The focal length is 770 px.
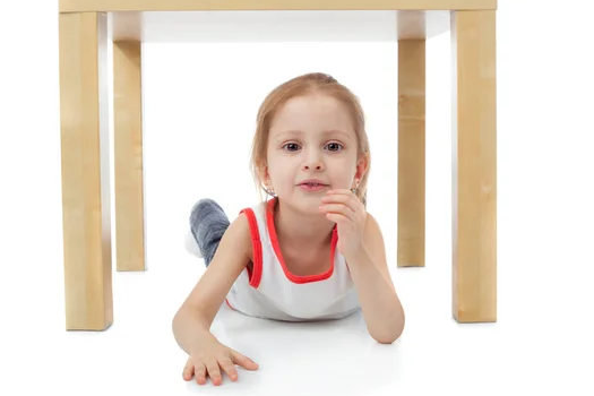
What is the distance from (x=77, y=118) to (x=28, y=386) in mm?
450

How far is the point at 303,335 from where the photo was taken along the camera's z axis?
4.18ft

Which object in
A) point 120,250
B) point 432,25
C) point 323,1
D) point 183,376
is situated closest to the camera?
point 183,376

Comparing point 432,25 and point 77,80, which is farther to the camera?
point 432,25

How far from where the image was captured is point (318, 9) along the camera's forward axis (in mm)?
1272

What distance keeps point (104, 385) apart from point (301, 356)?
0.95 ft

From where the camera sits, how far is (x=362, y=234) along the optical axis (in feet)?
4.06

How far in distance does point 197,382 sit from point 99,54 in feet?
1.89

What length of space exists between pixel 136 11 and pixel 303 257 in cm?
50

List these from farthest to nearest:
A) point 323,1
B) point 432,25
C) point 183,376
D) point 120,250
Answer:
point 120,250, point 432,25, point 323,1, point 183,376

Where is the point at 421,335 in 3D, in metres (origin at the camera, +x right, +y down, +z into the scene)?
(0.20, 0.23, 1.26)

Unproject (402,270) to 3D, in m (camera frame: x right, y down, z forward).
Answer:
(0.25, 0.17, 1.81)

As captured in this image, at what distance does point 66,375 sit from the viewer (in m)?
1.09

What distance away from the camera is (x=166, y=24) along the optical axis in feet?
4.69

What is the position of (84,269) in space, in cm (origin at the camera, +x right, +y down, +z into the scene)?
(-36, 12, 129)

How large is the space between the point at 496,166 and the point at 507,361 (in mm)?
341

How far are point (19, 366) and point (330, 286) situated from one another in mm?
501

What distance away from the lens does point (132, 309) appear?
57.2 inches

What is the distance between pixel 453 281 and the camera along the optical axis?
1348mm

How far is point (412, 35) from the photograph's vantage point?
1691 millimetres

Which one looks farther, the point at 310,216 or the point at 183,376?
the point at 310,216

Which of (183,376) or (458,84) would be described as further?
(458,84)

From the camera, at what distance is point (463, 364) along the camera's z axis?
1112 mm
